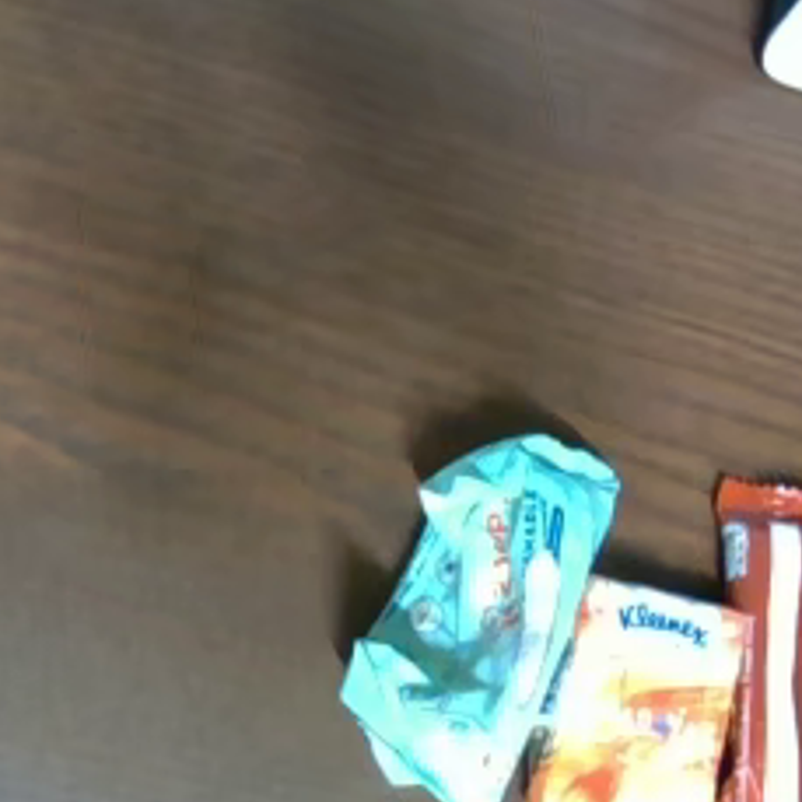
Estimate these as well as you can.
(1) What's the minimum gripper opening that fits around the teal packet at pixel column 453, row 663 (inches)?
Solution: 1.9 inches
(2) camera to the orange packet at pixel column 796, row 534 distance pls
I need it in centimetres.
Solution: 35.8 centimetres
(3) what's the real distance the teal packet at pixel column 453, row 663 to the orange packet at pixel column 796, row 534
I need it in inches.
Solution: 5.0 inches
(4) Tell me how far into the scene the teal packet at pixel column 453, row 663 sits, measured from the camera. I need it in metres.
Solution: 0.315 metres
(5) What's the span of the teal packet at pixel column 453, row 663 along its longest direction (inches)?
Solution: 4.3 inches
